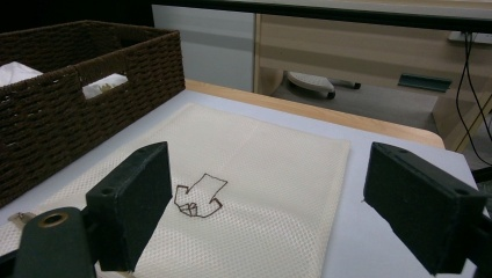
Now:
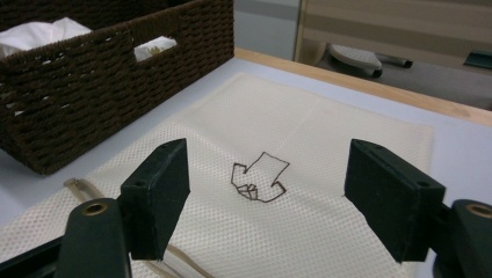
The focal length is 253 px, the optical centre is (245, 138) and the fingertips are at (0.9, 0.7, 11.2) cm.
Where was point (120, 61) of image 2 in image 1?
[68, 100]
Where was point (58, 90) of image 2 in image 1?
[4, 130]
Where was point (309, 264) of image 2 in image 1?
[237, 267]
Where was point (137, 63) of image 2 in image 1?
[86, 100]
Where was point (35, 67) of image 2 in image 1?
out of view
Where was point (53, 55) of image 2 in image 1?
[0, 98]
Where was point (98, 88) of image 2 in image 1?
[45, 125]
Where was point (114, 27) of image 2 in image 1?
[61, 70]
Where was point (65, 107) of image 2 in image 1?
[11, 145]
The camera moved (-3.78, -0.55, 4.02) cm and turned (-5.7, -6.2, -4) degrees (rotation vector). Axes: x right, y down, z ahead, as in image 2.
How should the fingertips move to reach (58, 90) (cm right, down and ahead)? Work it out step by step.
In image 1: (4, 130)
Lens distortion: small
Corrected for the turn = (4, 130) rotated by (5.7, 6.2, 4) degrees = (51, 92)
Shift in x = 51 - 58 = -7 px, too small to triangulate
Depth by eye ≈ 24.6 cm
Right of the camera ≈ -18.4 cm
Down from the camera ≈ -4.7 cm
Offset = (right, down, depth) - fingertips = (-18.4, -4.7, 24.6) - (0.9, 0.7, 11.2) = (-19.3, -5.4, 13.4) cm
Between the fingers? no
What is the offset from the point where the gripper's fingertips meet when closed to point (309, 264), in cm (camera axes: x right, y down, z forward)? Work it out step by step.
In image 1: (237, 267)
Lens distortion: small
Corrected for the turn = (237, 267) rotated by (5.7, 6.2, 4) degrees = (256, 237)
Shift in x = 256 - 309 = -53 px
Pixels from centre = 256 - 245 = 11 px
Depth = (focal length × move right - pixels from centre × move ahead) / shift = (253 × (-3.78) - 11 × 4.02) / (-53) = (-956.34 - 44.22) / (-53) = -1000.56 / (-53) = 18.9 cm
Right of the camera = (x - centre x) × depth / focal length = (309 - 245) × 18.9 / 253 = 4.8 cm
Down from the camera = (y - centre y) × depth / focal length = (264 - 138) × 18.9 / 253 = 9.4 cm
Offset = (right, down, depth) - fingertips = (4.8, 9.4, 18.9) - (0.9, 0.7, 11.2) = (3.9, 8.7, 7.7) cm
Between the fingers? no
